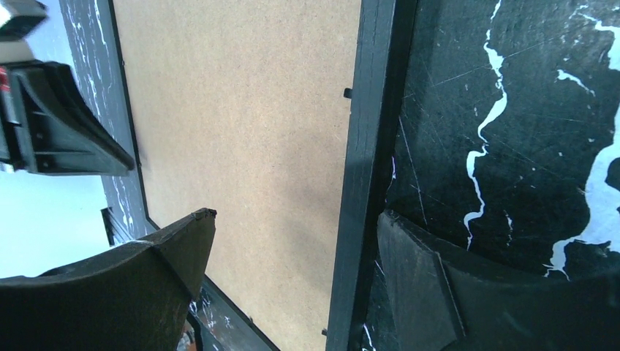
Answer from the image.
**Question:** is the camera less than 20 centimeters away from pixel x=447, y=88
(Y/N)
**Answer:** Y

**Question:** What's the distance from my viewpoint to pixel x=89, y=80, in cm?
**Answer:** 49.3

**Question:** Which is the more faraway one, pixel x=267, y=175 or pixel x=134, y=229?
**Answer:** pixel x=134, y=229

**Question:** What depth would a depth sensor at the camera report for pixel x=311, y=50, in cm?
**Answer:** 15.2

**Question:** Which is closer to where the photo was taken from, pixel x=281, y=286 or pixel x=86, y=137?
**Answer:** pixel x=281, y=286

**Question:** How far is it from pixel x=134, y=229 over to pixel x=86, y=137, in cm?
**Answer:** 26.7

**Question:** Roughly how far is pixel x=447, y=88 from pixel x=281, y=286 in the actual scene, in cm?
**Answer:** 16.5

